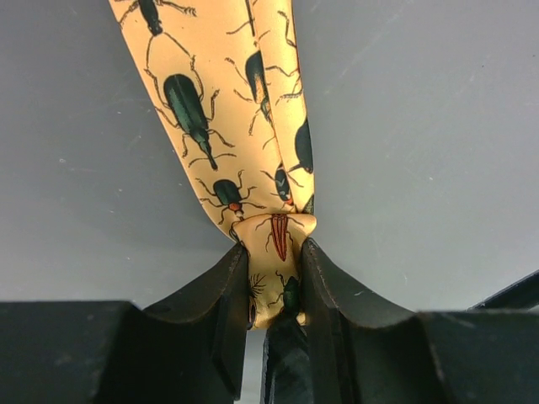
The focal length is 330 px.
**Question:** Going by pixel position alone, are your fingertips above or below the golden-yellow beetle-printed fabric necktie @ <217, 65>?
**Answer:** below

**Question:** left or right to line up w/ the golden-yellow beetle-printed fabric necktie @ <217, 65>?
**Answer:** left

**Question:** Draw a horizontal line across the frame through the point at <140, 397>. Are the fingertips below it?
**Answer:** no

